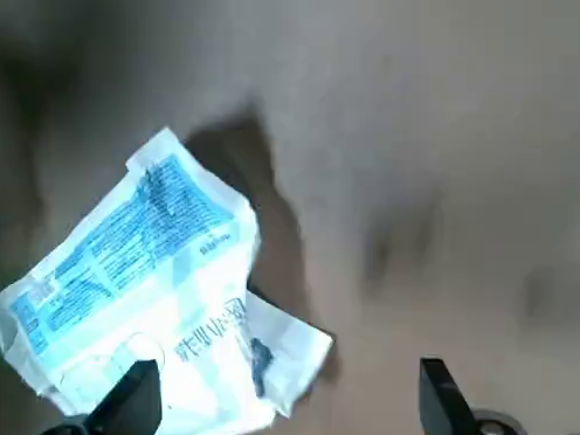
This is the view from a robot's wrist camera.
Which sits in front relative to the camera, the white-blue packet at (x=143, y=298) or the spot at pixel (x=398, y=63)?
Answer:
the spot at pixel (x=398, y=63)
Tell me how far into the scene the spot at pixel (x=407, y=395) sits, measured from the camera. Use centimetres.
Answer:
20.3cm
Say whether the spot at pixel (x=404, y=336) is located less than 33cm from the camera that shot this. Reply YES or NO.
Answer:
YES
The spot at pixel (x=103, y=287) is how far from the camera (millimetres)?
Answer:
241mm
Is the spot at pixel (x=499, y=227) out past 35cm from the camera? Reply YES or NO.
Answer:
NO
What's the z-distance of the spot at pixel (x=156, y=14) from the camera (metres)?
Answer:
0.193m
